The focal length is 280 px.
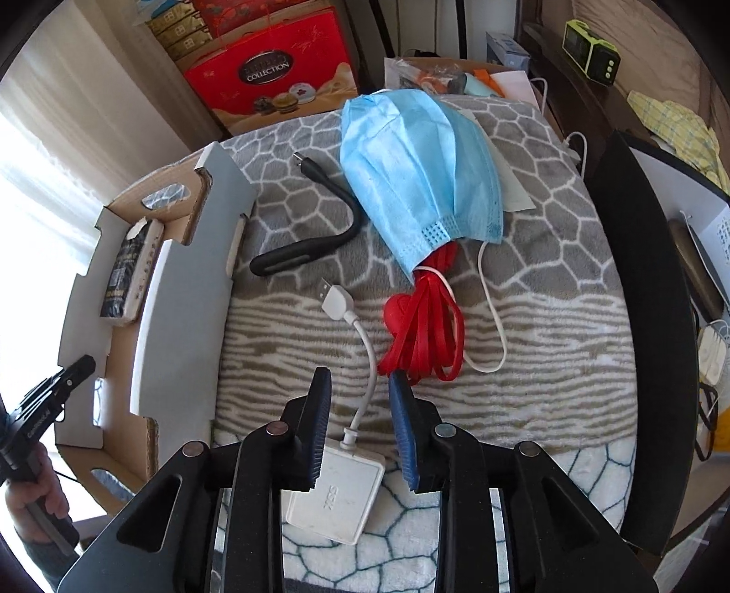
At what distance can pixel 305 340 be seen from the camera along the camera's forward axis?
159mm

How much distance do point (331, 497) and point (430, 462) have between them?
7.3cm

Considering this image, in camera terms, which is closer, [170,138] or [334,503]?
[334,503]

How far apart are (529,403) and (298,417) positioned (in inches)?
4.53

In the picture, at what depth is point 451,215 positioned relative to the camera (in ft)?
0.435

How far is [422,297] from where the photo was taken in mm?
132

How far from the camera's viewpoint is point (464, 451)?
0.067m

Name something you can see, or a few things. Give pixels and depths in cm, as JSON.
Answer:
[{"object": "white USB adapter", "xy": [335, 498], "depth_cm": 11.1}, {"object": "black bent USB light", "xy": [310, 241], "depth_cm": 17.0}, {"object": "blue face mask", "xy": [419, 173], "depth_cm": 13.3}, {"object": "red gift box", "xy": [270, 78], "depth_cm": 41.3}]

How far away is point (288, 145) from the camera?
0.222 meters

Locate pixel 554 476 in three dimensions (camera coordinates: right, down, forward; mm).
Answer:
(53, 47, 51)

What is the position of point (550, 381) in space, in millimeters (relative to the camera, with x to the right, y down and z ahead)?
(103, 42, 121)

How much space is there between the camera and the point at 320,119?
22.7 centimetres

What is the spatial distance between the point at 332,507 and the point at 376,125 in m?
0.209

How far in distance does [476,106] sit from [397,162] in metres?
0.151

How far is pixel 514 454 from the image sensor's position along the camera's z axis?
6.4 centimetres

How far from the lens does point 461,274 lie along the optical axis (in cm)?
15.2

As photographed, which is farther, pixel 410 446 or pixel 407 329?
pixel 407 329

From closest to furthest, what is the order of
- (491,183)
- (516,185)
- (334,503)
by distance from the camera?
(334,503) < (491,183) < (516,185)
